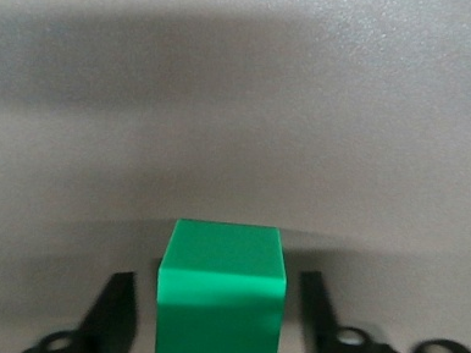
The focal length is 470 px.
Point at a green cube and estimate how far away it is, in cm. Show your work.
Pixel: (222, 272)
Edge pixels: (158, 298), (282, 308)
Span in pixels = √((282 − 158)² + (308 − 298)²) = 124 px
Physical span ≈ 3.4 cm
Depth = focal length × physical span / span in pixels = 470 × 3.4 / 124 = 12.9 cm
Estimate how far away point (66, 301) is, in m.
0.163
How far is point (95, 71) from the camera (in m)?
0.146
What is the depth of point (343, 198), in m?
0.154
